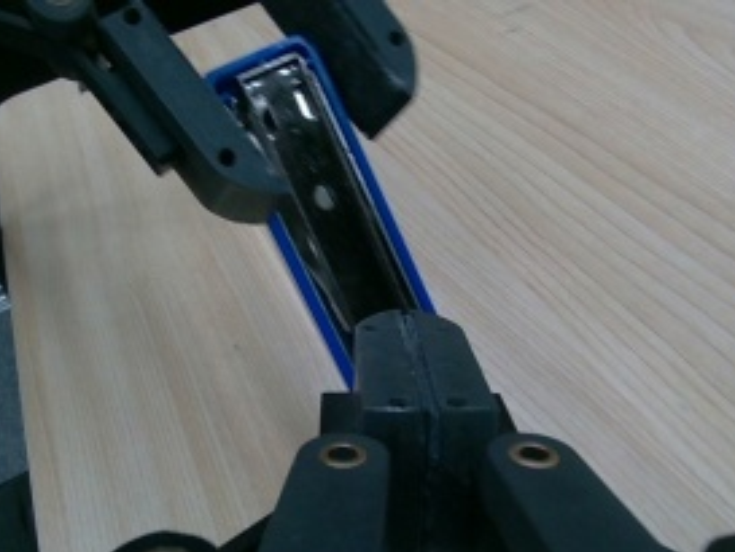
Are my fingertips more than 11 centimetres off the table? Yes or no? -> No.
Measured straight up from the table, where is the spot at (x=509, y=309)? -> It's 0.0 centimetres up.
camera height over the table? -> It's 16.3 centimetres up.
